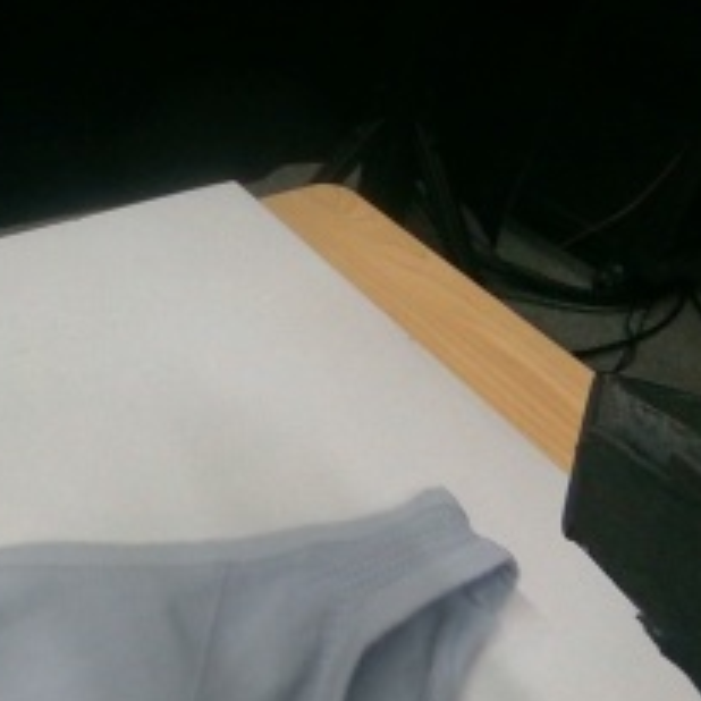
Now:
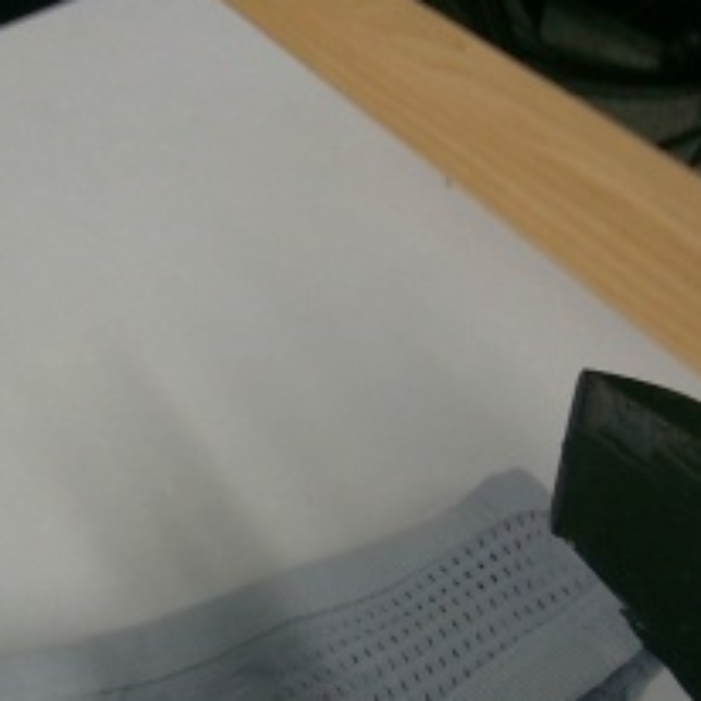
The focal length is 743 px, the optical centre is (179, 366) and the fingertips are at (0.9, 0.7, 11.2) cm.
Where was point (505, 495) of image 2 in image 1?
[426, 500]
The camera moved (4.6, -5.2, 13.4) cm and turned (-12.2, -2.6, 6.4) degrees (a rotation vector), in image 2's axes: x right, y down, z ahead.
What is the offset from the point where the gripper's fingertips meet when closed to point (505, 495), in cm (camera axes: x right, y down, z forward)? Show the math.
Match in image 1: (426, 500)
Lens distortion: small
Without the rotation = (426, 500) rotated by (12.2, 2.6, -6.4) degrees = (466, 311)
Shift in y = 311 - 495 = -184 px
Pixels from centre = 311 - 366 = -55 px
Depth = (focal length * move down - pixels from centre * move ahead) / shift = (743 * (-5.2) - (-55) * 13.4) / (-184) = (-3863.6 - (-737)) / (-184) = -3126.6 / (-184) = 17.0 cm
Right of the camera = (x - centre x) * depth / focal length = (505 - 179) * 17.0 / 743 = 7.5 cm
Down from the camera = (y - centre y) * depth / focal length = (495 - 366) * 17.0 / 743 = 3.0 cm
From the fingertips = (right, down, depth) - fingertips = (7.5, 3.0, 17.0) - (0.9, 0.7, 11.2) = (6.6, 2.3, 5.8) cm
Would the fingertips close on that exact spot? no
